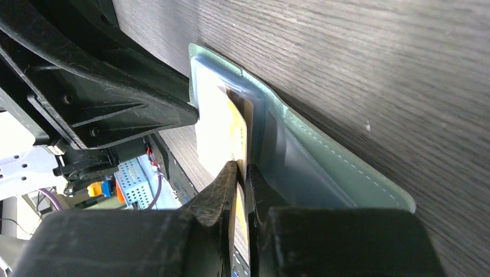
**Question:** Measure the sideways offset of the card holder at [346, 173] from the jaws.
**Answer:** right: 43 millimeters

